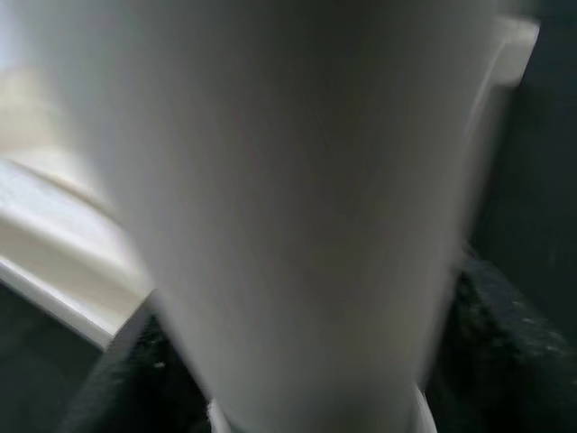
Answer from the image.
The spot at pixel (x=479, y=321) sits 6.3 cm from the camera.
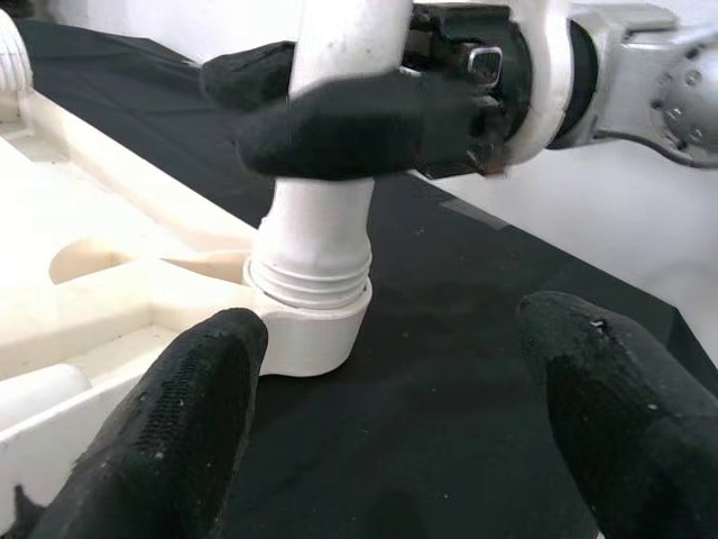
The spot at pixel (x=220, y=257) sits 19.3 cm from the camera.
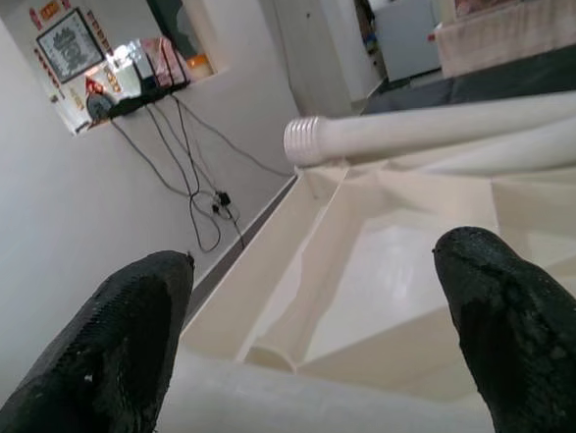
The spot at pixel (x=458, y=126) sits 32.0 cm from the camera.
